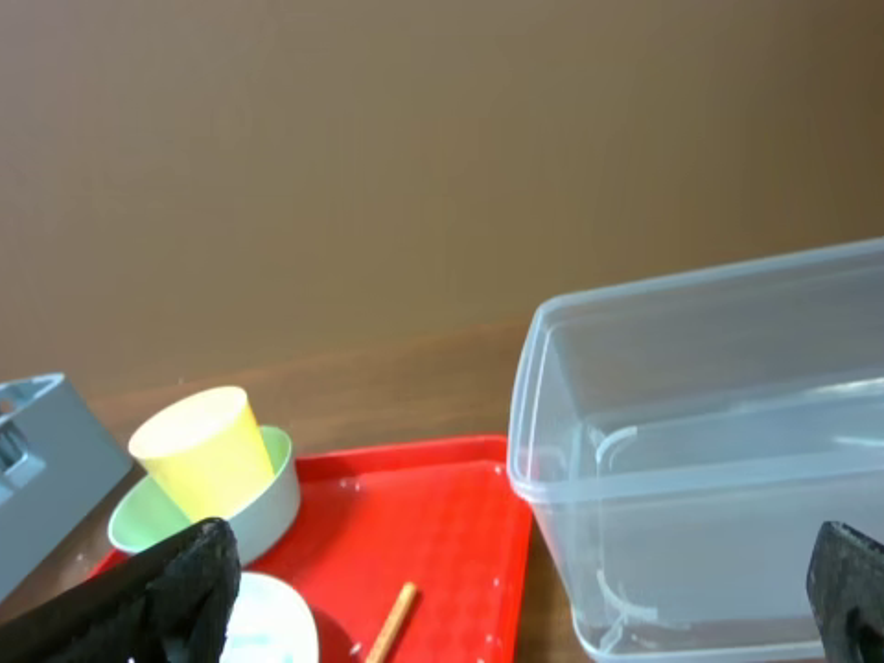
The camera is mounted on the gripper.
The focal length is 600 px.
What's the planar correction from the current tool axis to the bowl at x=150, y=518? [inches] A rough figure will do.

Aligning the claw with the bowl at x=150, y=518 in gripper coordinates takes 10 inches to the left and 8 inches down.

